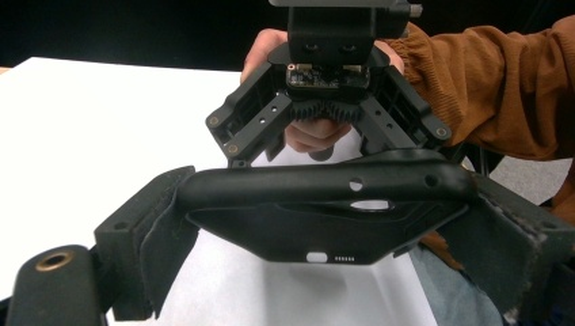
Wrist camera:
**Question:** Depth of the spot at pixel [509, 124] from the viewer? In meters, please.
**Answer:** 0.329

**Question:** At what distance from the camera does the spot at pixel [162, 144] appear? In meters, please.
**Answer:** 0.329

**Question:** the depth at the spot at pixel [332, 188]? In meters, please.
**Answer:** 0.076

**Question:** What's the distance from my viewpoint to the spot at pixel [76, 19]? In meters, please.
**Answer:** 0.898

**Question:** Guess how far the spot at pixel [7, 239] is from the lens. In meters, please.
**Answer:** 0.220

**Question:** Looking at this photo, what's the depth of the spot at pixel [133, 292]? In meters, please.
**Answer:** 0.068

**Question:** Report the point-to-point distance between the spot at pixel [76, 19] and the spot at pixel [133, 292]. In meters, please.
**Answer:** 1.136

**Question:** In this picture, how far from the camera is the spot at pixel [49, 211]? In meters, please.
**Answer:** 0.244

